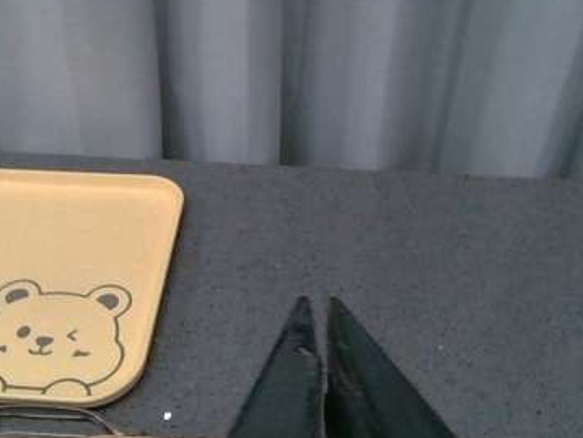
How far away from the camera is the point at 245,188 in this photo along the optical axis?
0.567m

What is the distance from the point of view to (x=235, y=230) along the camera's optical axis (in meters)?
0.516

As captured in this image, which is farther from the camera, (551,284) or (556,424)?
(551,284)

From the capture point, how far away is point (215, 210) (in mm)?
536

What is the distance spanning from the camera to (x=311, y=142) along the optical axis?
62.2 cm

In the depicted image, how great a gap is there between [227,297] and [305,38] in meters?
0.245

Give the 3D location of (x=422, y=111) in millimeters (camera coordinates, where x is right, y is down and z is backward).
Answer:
(121, -100, -604)

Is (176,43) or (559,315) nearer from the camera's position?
(559,315)

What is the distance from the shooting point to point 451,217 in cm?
54.5

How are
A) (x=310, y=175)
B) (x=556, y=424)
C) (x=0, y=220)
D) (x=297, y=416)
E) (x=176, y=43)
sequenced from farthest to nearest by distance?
(x=310, y=175), (x=176, y=43), (x=0, y=220), (x=556, y=424), (x=297, y=416)

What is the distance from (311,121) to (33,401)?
355mm

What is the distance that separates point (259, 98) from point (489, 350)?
0.280 metres

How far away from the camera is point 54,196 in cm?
53.4

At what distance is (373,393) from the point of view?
0.262 ft

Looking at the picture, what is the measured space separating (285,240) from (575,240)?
0.754ft

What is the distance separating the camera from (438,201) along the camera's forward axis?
565 millimetres

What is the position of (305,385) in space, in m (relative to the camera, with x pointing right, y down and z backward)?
(0.002, 0.020, -0.081)

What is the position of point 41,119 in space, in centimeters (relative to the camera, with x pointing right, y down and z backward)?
(-22.7, -9.0, -57.1)

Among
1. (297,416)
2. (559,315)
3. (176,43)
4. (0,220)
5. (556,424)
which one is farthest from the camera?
(176,43)

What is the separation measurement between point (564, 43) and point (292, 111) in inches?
9.34

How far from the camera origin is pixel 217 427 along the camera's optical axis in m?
0.372

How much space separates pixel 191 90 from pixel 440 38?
0.733 feet

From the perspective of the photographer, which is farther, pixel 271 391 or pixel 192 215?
pixel 192 215
